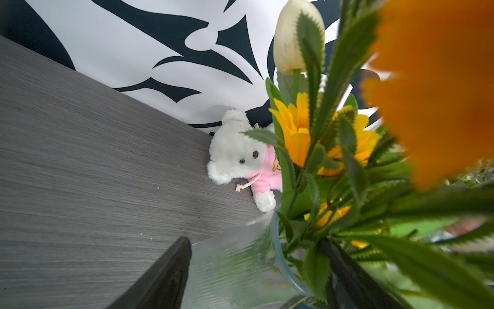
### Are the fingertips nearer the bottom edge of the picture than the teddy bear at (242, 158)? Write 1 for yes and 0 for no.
1

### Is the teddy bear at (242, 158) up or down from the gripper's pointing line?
down

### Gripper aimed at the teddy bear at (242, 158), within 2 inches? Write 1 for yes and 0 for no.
0

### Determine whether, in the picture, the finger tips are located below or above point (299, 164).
below

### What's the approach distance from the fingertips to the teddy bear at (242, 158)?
9.3 inches

